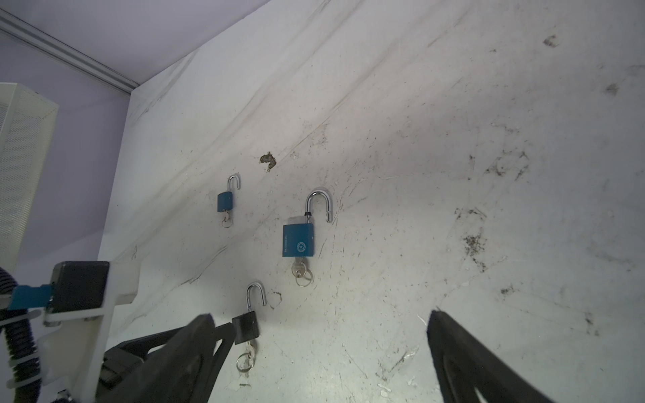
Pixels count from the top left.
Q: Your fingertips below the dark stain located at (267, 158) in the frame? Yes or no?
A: Yes.
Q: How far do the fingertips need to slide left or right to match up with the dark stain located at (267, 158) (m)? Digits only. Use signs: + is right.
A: -0.068
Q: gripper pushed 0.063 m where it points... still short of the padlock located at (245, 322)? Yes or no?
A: Yes.
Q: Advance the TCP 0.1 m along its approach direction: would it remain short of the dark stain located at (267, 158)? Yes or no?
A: Yes.
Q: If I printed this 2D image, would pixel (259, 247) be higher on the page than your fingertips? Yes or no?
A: Yes.
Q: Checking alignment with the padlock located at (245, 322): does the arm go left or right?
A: left
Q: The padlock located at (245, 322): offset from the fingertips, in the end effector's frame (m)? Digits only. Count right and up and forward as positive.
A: [-0.085, -0.162, 0.117]
